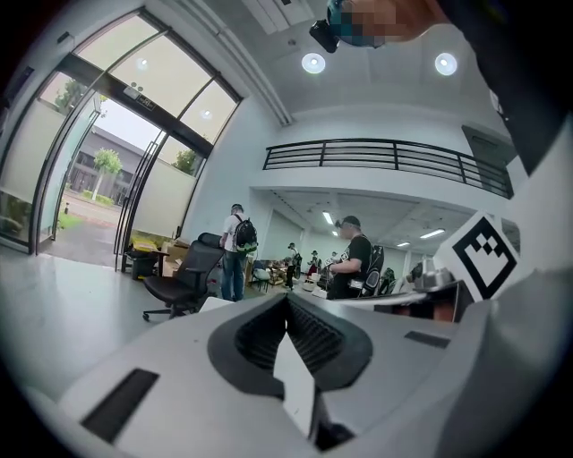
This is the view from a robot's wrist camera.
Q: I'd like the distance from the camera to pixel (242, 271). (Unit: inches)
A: Approximately 83 in.
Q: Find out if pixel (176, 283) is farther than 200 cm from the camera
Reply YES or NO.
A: NO.
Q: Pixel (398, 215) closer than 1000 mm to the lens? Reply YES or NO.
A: NO.
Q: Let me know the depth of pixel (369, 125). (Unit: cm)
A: Approximately 239 cm.
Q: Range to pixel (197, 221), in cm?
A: Approximately 226 cm.
